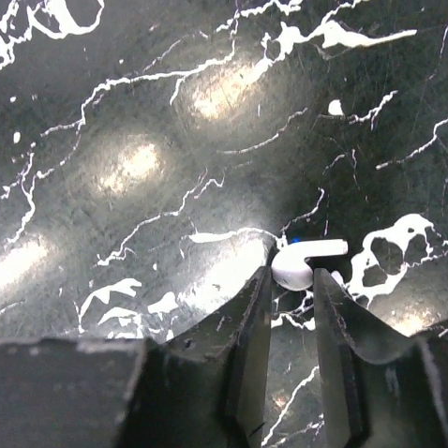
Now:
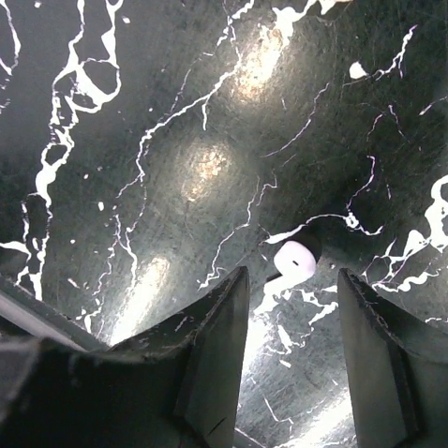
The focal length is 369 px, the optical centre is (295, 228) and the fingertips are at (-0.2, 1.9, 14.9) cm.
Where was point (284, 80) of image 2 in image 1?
[267, 88]
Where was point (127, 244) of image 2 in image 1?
[31, 189]
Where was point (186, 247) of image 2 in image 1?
[99, 215]
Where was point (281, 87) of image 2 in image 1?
[262, 94]
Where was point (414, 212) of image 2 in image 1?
[343, 254]
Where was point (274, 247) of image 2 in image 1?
[195, 246]
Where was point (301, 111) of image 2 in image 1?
[272, 123]
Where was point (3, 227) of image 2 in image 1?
out of view
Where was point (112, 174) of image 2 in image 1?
[45, 109]
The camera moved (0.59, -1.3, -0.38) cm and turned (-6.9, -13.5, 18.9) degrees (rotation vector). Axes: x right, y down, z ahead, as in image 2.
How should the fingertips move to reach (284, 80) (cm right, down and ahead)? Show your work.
Same point in image 1: (267, 88)
Lens distortion: small
With the camera's turn undone = (267, 88) rotated by (6.9, 13.5, -18.9) degrees = (300, 39)
Shift in y = 39 - 80 = -41 px
Pixels from centre = 39 - 228 = -189 px
Depth = (focal length * move down - pixels from centre * move ahead) / shift = (369 * (-1.3) - (-189) * (-0.38)) / (-41) = (-479.7 - 71.82) / (-41) = -551.52 / (-41) = 13.5 cm
Right of the camera = (x - centre x) * depth / focal length = (284 - 295) * 13.5 / 369 = -0.4 cm
Down from the camera = (y - centre y) * depth / focal length = (80 - 228) * 13.5 / 369 = -5.4 cm
Offset = (right, down, depth) - fingertips = (-0.4, -5.4, 13.5) - (-0.2, 1.9, 14.9) = (-0.2, -7.3, -1.4) cm
Would the fingertips close on that exact spot? no
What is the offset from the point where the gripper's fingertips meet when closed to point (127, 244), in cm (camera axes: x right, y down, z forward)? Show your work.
Same point in image 1: (31, 189)
Lens distortion: small
With the camera's turn undone = (31, 189) rotated by (6.9, 13.5, -18.9) degrees = (138, 216)
Shift in y = 216 - 244 = -28 px
Pixels from centre = 216 - 228 = -12 px
Depth = (focal length * move down - pixels from centre * move ahead) / shift = (369 * (-1.3) - (-12) * (-0.38)) / (-28) = (-479.7 - 4.56) / (-28) = -484.26 / (-28) = 17.3 cm
Right of the camera = (x - centre x) * depth / focal length = (127 - 295) * 17.3 / 369 = -7.9 cm
Down from the camera = (y - centre y) * depth / focal length = (244 - 228) * 17.3 / 369 = 0.8 cm
Offset = (right, down, depth) - fingertips = (-7.9, 0.8, 17.3) - (-0.2, 1.9, 14.9) = (-7.7, -1.1, 2.4) cm
Would the fingertips close on that exact spot? no
